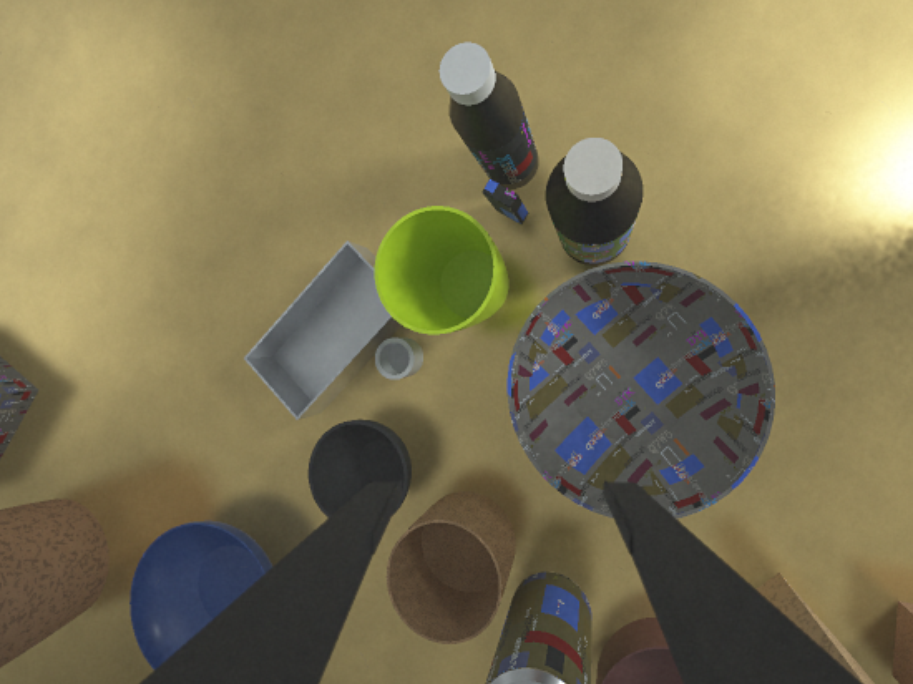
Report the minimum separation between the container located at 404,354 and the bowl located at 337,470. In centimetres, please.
3.7
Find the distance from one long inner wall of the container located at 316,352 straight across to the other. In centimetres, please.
7.1
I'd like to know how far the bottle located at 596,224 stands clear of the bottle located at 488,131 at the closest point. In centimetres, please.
4.1
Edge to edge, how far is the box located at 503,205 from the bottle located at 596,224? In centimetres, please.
2.8
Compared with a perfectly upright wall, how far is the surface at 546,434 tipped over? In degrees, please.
36
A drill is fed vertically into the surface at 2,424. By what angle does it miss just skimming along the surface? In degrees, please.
0
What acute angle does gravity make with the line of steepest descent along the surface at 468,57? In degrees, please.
90
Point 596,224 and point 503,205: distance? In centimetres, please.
10.1
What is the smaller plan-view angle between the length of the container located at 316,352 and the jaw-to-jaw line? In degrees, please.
46
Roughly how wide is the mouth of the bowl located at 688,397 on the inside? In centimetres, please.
17.4
